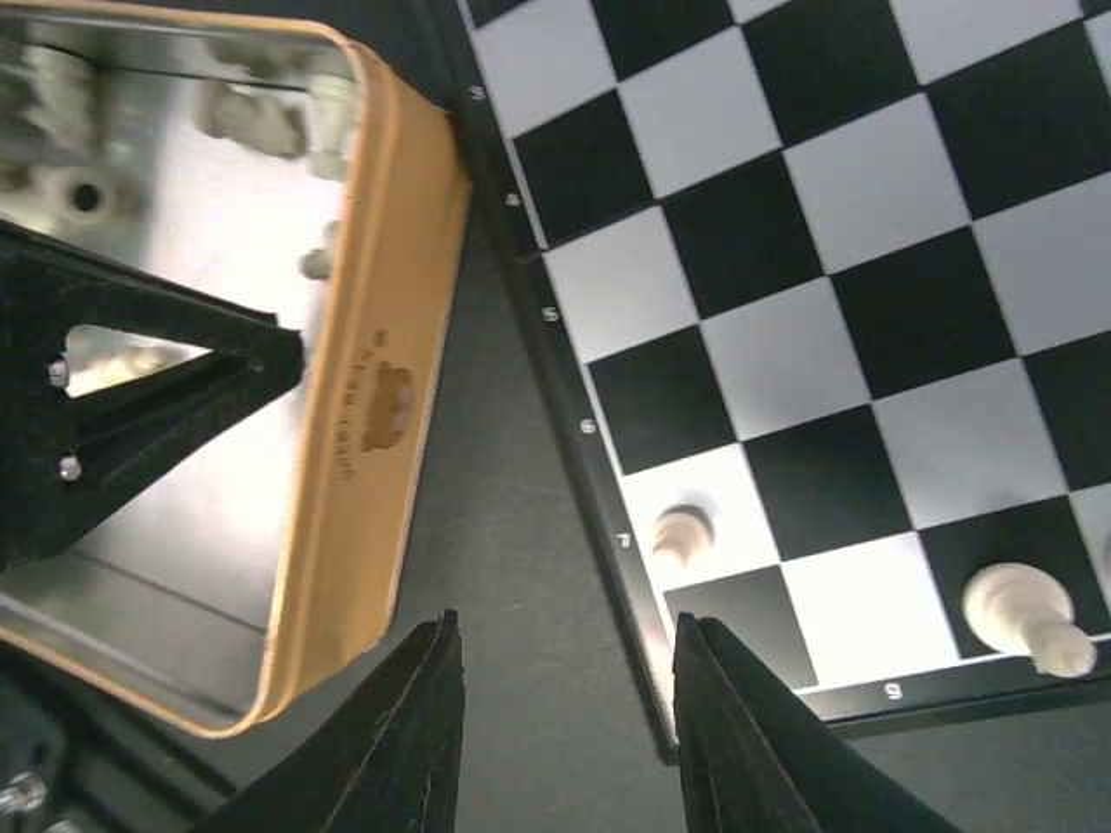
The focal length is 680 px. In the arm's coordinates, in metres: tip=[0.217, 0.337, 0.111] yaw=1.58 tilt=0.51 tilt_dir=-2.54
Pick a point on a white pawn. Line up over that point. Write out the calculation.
White pawn: pixel (1016, 606)
Going straight down, the gripper lands at: (664, 536)
Error right in the image ≈ 0.075 m
Error up in the image ≈ -0.008 m
Image right, in the arm's axes = (cos(yaw), sin(yaw)) = (cos(1.58), sin(1.58)) = (-0.009, 1.000)
Image up, in the arm's axes = (-sin(yaw), cos(yaw)) = (-1.000, -0.009)
Move = error right × image right + error up × image up = 0.075 × (-0.009, 1.000) + (-0.008) × (-1.000, -0.009) = (0.007, 0.075) m
New position = tip + move = (0.217, 0.337) + (0.007, 0.075) = (0.224, 0.412) m
Distance to move = √(0.007² + 0.075²) = 0.075 m
Lined up already (within 0.02 m)? 0.075 ≥ 0.02, so no
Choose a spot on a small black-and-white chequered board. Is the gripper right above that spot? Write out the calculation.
Small black-and-white chequered board: pixel (808, 226)
Going straight down, the gripper lands at: (664, 536)
Error right in the image ≈ 0.034 m
Error up in the image ≈ 0.077 m
Image right, in the arm's axes = (cos(yaw), sin(yaw)) = (cos(1.58), sin(1.58)) = (-0.009, 1.000)
Image up, in the arm's axes = (-sin(yaw), cos(yaw)) = (-1.000, -0.009)
Move = error right × image right + error up × image up = 0.034 × (-0.009, 1.000) + 0.077 × (-1.000, -0.009) = (-0.077, 0.033) m
New position = tip + move = (0.217, 0.337) + (-0.077, 0.033) = (0.140, 0.370) m
Distance to move = √((-0.077)² + 0.033²) = 0.084 m
Lined up (within 0.02 m)? 0.084 ≥ 0.02, so no
